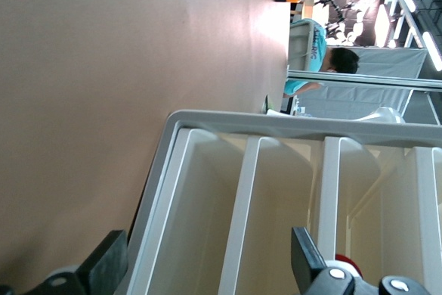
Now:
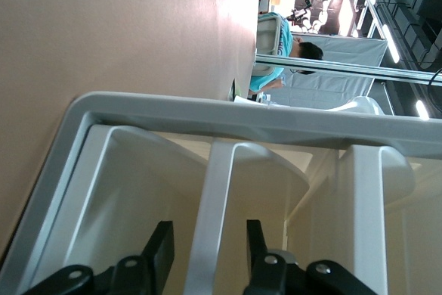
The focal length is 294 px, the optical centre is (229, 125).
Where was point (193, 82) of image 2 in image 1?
[233, 100]
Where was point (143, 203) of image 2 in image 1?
[204, 179]
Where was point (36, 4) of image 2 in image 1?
[157, 66]
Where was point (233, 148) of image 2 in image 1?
[259, 140]
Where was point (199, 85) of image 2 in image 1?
[237, 102]
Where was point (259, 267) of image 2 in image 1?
on the gripper
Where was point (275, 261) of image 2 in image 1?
on the gripper
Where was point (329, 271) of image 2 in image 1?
on the gripper
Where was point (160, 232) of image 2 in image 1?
on the gripper
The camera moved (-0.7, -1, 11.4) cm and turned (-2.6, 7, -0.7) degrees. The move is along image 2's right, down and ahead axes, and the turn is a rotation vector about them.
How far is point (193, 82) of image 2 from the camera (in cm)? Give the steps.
Same point in image 1: (233, 100)
Lens distortion: small
With the camera's turn undone = (233, 100) rotated by (2.6, -7, 0.7) degrees = (197, 86)
Shift in x = 197 - 193 = 4 px, too small to triangulate
Depth ≈ 40.1 cm
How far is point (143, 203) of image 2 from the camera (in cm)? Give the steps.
Same point in image 1: (204, 179)
Lens distortion: small
With the camera's turn undone = (204, 179) rotated by (2.6, -7, 0.7) degrees = (167, 166)
Shift in y = 166 - 203 = -37 px
Pixels from centre = 166 - 125 = 41 px
Depth = (focal length * move down - pixels from centre * move ahead) / shift = (294 * (-1) - 41 * 11.4) / (-37) = (-294 - 467.4) / (-37) = -761.4 / (-37) = 20.6 cm
